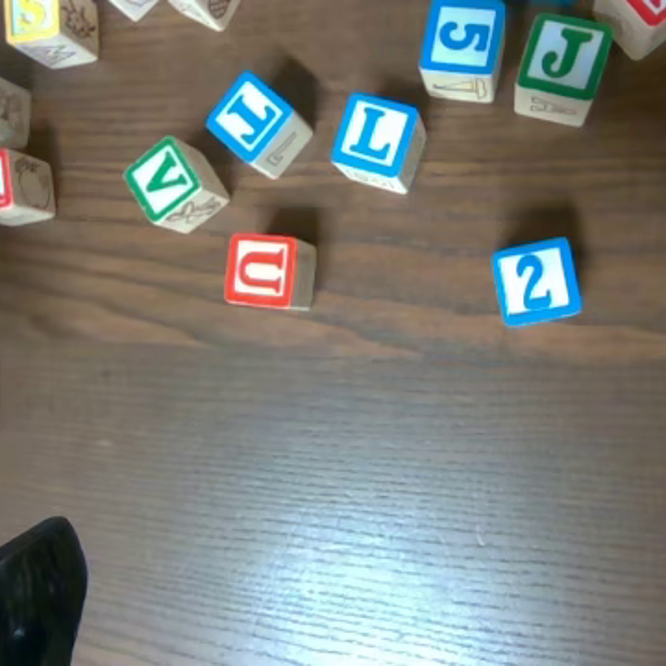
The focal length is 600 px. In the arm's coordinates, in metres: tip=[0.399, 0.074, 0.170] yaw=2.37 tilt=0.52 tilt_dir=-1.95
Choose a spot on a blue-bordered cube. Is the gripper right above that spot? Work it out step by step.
Blue-bordered cube: at (254, 121)
Going straight down, the gripper lands at: (451, 429)
Gap right in the image: about -0.082 m
Gap up in the image: about 0.131 m
Image right, in the arm's axes = (cos(yaw), sin(yaw)) = (cos(2.37), sin(2.37)) = (-0.717, 0.697)
Image up, in the arm's axes = (-sin(yaw), cos(yaw)) = (-0.697, -0.717)
Move = gap right * image right + gap up * image up = -0.082 * (-0.717, 0.697) + 0.131 * (-0.697, -0.717) = (-0.033, -0.151) m
New position = tip + move = (0.399, 0.074) + (-0.033, -0.151) = (0.366, -0.077) m
Length of the move = sqrt((-0.033)^2 + (-0.151)^2) = 0.155 m
Lined up (within 0.02 m)? 0.155 >= 0.02, so no
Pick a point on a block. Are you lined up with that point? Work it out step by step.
Block: at (563, 65)
Going straight down, the gripper lands at: (451, 429)
Gap right in the image: about 0.045 m
Gap up in the image: about 0.143 m
Image right, in the arm's axes = (cos(yaw), sin(yaw)) = (cos(2.37), sin(2.37)) = (-0.717, 0.697)
Image up, in the arm's axes = (-sin(yaw), cos(yaw)) = (-0.697, -0.717)
Move = gap right * image right + gap up * image up = 0.045 * (-0.717, 0.697) + 0.143 * (-0.697, -0.717) = (-0.132, -0.071) m
New position = tip + move = (0.399, 0.074) + (-0.132, -0.071) = (0.267, 0.003) m
Length of the move = sqrt((-0.132)^2 + (-0.071)^2) = 0.150 m
Lined up (within 0.02 m)? 0.150 >= 0.02, so no
